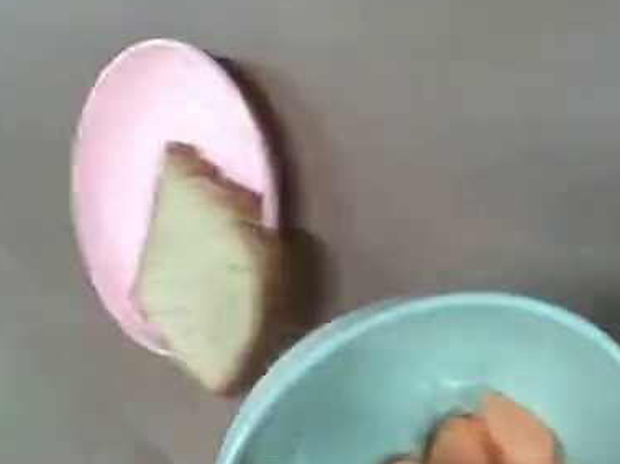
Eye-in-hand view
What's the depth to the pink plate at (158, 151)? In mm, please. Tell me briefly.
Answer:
426 millimeters from the camera.
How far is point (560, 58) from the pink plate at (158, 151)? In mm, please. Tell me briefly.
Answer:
256 millimeters or so.
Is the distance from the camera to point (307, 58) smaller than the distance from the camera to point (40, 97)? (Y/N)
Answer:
Y
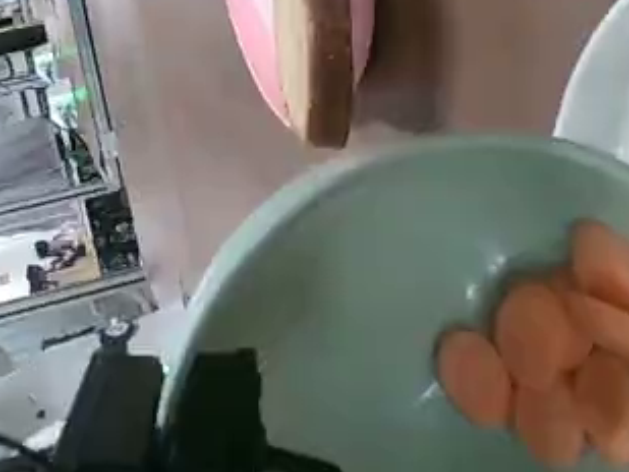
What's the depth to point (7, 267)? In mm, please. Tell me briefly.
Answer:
6853 millimeters from the camera.
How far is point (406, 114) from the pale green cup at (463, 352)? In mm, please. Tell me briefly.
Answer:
196 millimeters or so.
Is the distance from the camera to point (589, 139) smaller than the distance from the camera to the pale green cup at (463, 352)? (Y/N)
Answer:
N
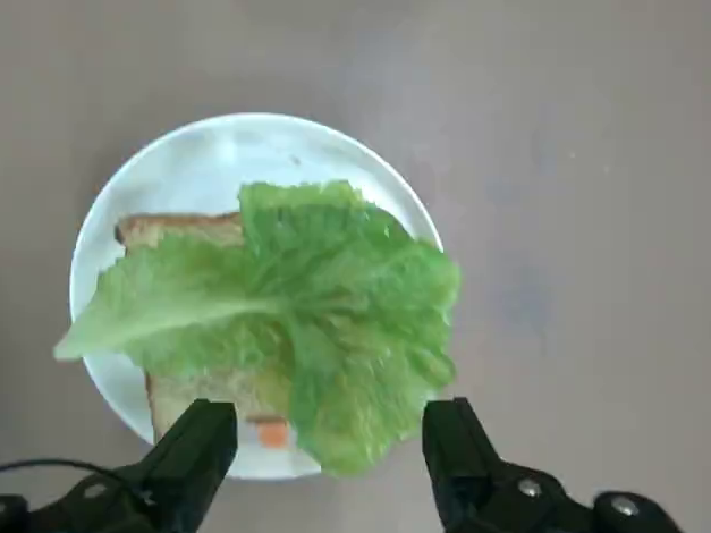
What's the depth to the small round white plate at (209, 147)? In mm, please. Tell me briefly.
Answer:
208 millimeters from the camera.
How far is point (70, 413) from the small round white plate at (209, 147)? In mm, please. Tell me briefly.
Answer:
165 millimeters or so.
